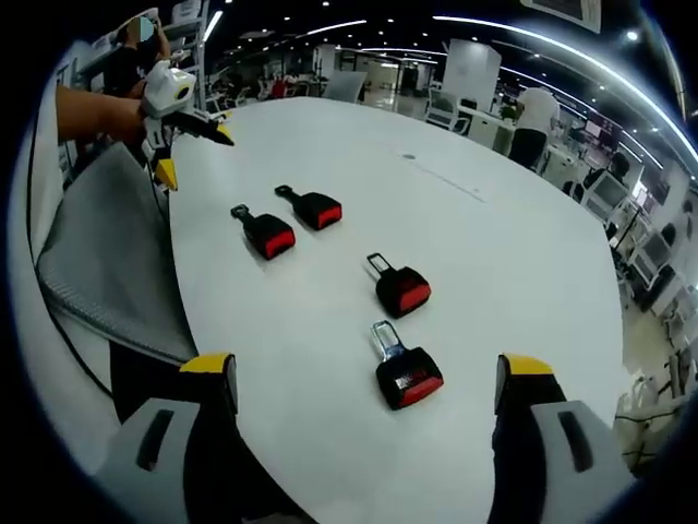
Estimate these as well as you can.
<question>Estimate depth: the spot at 319,144.</question>
<answer>Estimated at 636 millimetres.</answer>
<question>In this picture, how far from the camera is the spot at 295,278?</question>
<answer>Depth: 281 millimetres.</answer>
<question>Quick one: the spot at 414,233 nearer the lens than the spot at 383,403? Reply YES or NO.</question>
<answer>NO.</answer>
<question>How far from the camera would you say the spot at 313,386 is?</question>
<answer>About 189 millimetres.</answer>
